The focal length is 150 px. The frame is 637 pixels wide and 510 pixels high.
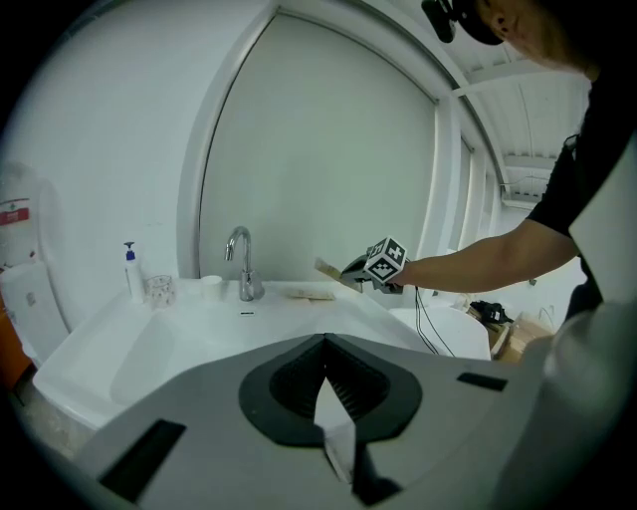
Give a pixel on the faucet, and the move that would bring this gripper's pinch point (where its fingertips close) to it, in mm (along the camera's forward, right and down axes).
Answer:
(246, 286), offset (361, -256, 42)

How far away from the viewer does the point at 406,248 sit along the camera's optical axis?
3.672 ft

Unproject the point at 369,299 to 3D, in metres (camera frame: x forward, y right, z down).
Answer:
(0.647, 0.224, 0.187)

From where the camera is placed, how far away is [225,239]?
60.1 cm

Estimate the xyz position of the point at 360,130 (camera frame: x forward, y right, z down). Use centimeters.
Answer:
(70.3, 23.6, -74.0)

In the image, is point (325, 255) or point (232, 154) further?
point (325, 255)

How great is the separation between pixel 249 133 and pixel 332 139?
0.413 metres

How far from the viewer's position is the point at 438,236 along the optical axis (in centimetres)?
106.6

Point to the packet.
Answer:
(331, 271)

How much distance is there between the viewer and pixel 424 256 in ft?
3.831

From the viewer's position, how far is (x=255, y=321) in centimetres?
46.4

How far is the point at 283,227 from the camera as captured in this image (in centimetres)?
69.4

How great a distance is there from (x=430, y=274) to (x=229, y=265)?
754 millimetres

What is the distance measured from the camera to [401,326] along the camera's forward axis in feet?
1.542

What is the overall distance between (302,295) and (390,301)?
3.199 feet

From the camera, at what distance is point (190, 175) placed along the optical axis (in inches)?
16.36

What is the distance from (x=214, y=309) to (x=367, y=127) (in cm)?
117.5

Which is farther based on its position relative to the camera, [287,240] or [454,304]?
[454,304]

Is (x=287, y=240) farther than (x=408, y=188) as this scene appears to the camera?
No
